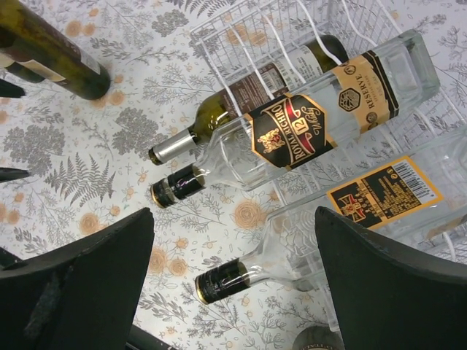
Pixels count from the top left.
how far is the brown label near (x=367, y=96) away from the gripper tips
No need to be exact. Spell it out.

One hundred sixty-nine millimetres

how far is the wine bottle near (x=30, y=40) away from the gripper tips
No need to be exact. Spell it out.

Four hundred thirty millimetres

